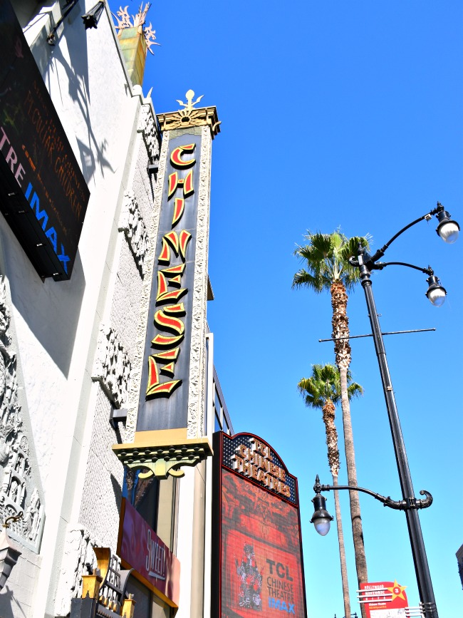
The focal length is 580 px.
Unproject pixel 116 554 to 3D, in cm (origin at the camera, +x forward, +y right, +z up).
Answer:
(1025, -202, -431)

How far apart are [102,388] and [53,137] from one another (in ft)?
15.0

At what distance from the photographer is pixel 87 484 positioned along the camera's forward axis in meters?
9.61

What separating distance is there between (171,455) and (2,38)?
7065 millimetres

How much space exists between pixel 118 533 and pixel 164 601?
4833 millimetres

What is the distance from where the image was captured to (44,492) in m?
8.49

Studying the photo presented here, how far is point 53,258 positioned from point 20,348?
5.23 ft

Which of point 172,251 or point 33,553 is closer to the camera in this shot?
point 33,553

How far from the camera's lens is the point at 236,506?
20.5 meters

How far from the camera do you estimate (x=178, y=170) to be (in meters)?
15.0

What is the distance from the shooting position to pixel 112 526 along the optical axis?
411 inches

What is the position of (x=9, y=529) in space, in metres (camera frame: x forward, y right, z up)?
(7.20, -2.74, -2.72)

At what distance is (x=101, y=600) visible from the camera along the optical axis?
8664mm

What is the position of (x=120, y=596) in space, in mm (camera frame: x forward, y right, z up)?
(9391, -1796, -4624)

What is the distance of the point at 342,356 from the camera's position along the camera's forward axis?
78.1 feet

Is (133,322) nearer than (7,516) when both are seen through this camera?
No

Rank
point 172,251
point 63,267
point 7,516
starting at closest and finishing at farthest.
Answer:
1. point 7,516
2. point 63,267
3. point 172,251

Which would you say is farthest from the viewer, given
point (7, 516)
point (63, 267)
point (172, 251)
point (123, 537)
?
point (172, 251)

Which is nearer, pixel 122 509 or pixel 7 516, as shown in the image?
pixel 7 516

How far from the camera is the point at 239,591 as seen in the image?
61.6 feet

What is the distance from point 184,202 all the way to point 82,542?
8.35 m

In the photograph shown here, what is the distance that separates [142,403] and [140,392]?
24cm

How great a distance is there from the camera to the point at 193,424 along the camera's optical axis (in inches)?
416
